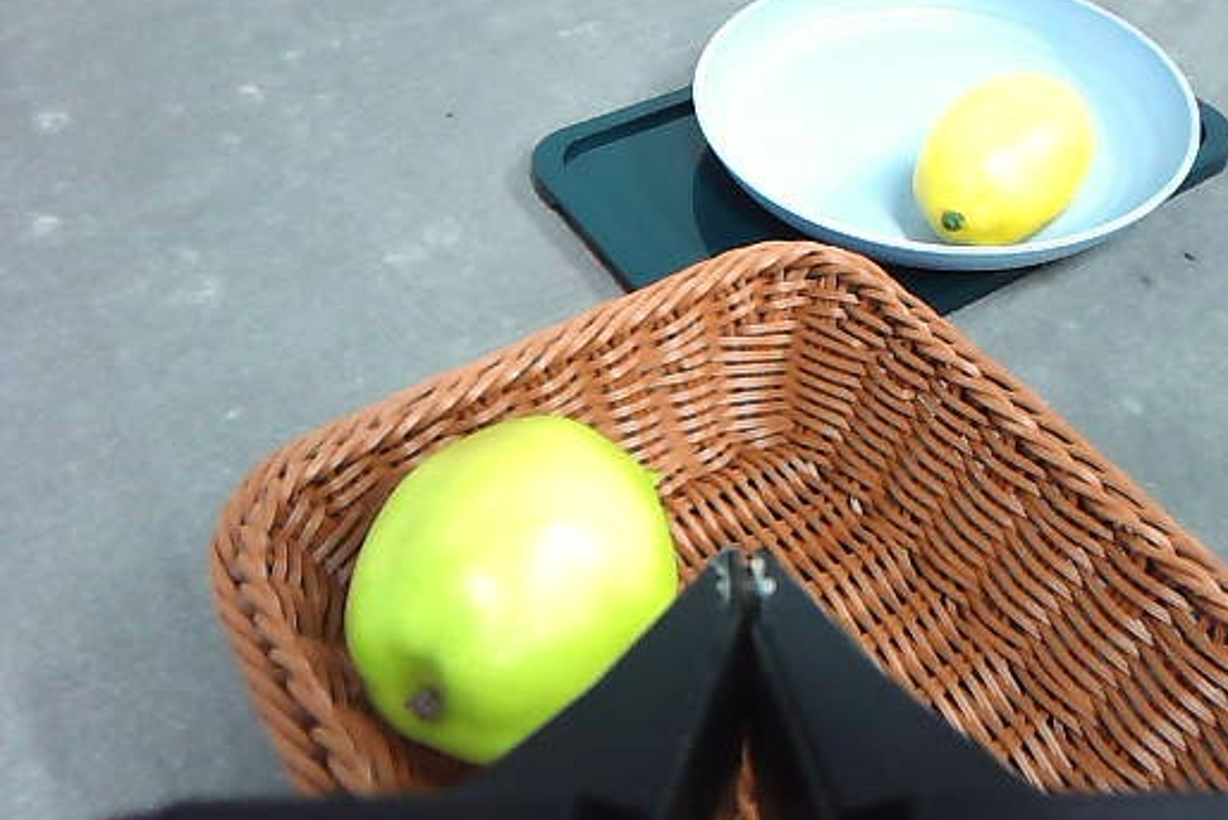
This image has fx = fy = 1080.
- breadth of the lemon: 74 millimeters.
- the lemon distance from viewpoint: 387 millimeters.
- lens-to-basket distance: 311 millimeters.
